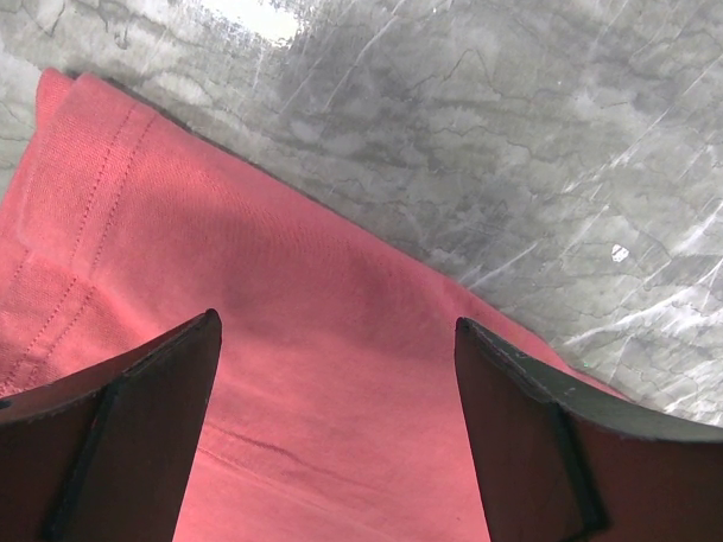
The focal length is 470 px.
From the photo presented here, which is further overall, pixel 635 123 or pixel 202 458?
pixel 202 458

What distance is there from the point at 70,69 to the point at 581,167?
0.171 metres

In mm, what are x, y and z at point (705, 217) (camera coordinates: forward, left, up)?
(175, -129, 20)

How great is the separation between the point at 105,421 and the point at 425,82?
0.130 metres

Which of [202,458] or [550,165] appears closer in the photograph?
[550,165]

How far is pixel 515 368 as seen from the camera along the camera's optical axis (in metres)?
0.100

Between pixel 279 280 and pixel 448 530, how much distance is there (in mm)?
163

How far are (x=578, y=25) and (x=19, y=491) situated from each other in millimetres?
179

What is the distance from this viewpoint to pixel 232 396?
0.185m

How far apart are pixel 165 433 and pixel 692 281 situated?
19.7 centimetres

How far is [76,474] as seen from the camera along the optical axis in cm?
7.3

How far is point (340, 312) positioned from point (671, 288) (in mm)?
133

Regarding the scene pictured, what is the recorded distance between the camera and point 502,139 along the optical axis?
6.23 inches

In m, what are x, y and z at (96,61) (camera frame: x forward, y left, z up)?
(0.141, 0.082, 0.065)

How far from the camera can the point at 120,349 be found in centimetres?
16.4

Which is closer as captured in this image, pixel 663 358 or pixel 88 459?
pixel 88 459

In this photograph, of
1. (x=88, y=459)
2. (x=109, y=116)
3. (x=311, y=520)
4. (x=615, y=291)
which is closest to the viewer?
(x=88, y=459)

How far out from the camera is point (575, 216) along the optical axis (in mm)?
171

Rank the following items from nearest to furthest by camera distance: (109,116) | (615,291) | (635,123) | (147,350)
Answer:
(147,350)
(109,116)
(635,123)
(615,291)

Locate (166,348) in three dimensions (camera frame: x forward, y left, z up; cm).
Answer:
(11.0, 4.7, -1.8)

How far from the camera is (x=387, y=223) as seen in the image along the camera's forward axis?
167 mm

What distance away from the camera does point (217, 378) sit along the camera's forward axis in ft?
0.592

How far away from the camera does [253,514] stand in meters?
0.218
